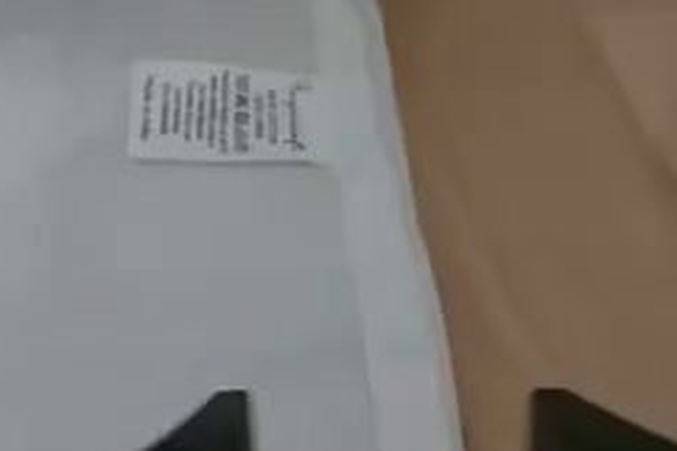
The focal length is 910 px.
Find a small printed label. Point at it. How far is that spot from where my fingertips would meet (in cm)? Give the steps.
Where the fingertips would meet: at (388, 449), depth ≈ 11.0 cm
Small printed label: at (222, 113), depth ≈ 21.3 cm
Forward = object depth - fingertip depth = 21.3 - 11.0 = 10.3 cm
Right of the fingertips ≈ -2.9 cm
Down from the fingertips ≈ -6.1 cm
Distance = √(forward² + right² + down²) = √(10.3² + (-2.9)² + (-6.1)²) = 12.3 cm
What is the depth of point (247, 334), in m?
0.18
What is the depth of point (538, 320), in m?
0.19
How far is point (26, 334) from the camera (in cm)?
17.9
